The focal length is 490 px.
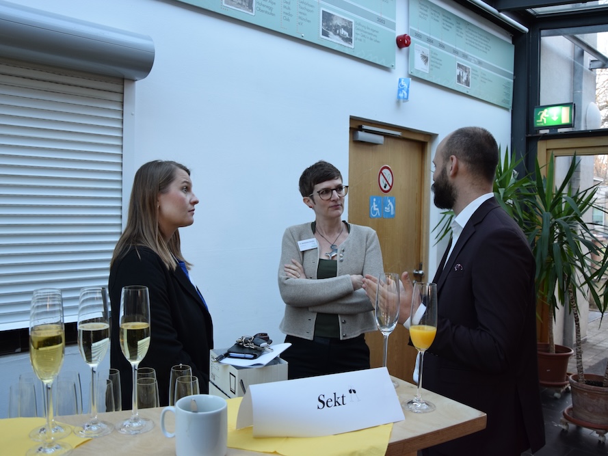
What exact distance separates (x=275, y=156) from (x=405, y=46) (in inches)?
64.9

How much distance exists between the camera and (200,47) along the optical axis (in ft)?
8.72

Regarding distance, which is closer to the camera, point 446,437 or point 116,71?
point 446,437

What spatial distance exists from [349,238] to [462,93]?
292cm

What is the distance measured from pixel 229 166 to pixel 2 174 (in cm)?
115

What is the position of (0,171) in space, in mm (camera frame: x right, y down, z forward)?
(-1298, -243, 2059)

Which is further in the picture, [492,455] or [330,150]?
[330,150]

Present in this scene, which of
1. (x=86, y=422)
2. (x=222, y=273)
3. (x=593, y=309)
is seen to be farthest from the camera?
(x=593, y=309)

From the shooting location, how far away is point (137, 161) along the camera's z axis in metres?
2.43

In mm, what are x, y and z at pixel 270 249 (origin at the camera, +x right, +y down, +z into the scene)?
(-213, 134, 3080)

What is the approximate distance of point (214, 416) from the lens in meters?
0.89

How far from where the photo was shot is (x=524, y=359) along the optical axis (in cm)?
163

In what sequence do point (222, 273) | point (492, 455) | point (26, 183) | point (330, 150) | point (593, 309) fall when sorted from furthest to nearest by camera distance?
point (593, 309), point (330, 150), point (222, 273), point (26, 183), point (492, 455)

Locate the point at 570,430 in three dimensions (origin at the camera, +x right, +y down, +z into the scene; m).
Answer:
(2.10, 1.60, 3.86)

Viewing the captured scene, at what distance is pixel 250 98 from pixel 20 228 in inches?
57.3

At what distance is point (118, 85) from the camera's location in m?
2.35

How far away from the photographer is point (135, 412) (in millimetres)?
1087

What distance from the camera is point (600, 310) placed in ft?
12.4

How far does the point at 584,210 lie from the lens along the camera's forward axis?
3.96 m

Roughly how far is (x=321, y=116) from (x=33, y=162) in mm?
1874

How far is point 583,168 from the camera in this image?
5204 mm

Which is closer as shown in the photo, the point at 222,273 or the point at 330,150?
the point at 222,273

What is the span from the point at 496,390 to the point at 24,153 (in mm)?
2112
